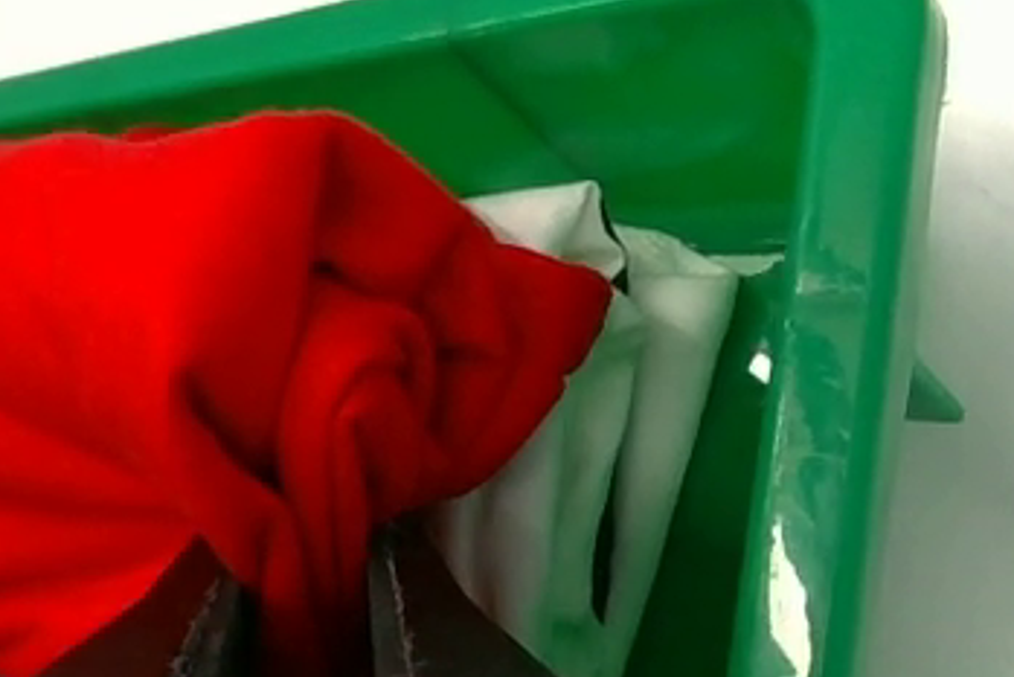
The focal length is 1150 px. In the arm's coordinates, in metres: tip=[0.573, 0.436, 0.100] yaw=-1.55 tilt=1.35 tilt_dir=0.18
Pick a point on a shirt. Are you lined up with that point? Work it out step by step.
Shirt: pixel (10, 370)
Where the gripper would land, going straight down: (320, 522)
Error right in the image ≈ -0.017 m
Error up in the image ≈ 0.012 m
Image right, in the arm's axes = (cos(yaw), sin(yaw)) = (cos(-1.55), sin(-1.55)) = (0.021, -1.000)
Image up, in the arm's axes = (-sin(yaw), cos(yaw)) = (1.000, 0.021)
Move = error right · image right + error up · image up = -0.017 · (0.021, -1.000) + 0.012 · (1.000, 0.021) = (0.012, 0.017) m
New position = tip + move = (0.573, 0.436) + (0.012, 0.017) = (0.585, 0.453) m
Distance to move = √(0.012² + 0.017²) = 0.021 m
Lined up (within 0.02 m)? 0.021 ≥ 0.02, so no
